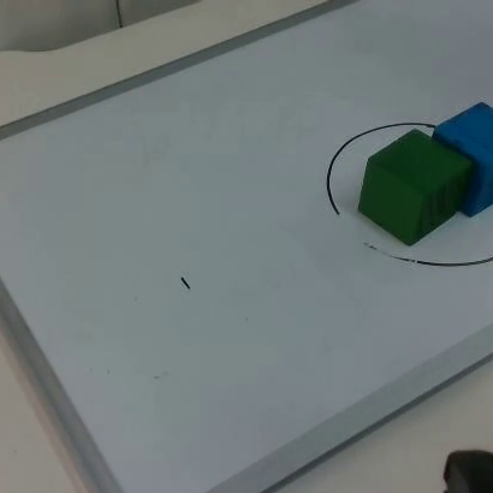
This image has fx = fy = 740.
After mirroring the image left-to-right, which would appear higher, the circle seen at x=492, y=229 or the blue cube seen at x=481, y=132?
The blue cube
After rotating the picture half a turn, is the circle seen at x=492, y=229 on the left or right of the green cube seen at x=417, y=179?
Left
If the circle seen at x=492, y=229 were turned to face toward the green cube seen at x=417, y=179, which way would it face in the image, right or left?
Left
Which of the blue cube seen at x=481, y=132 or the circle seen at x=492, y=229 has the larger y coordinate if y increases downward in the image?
The circle
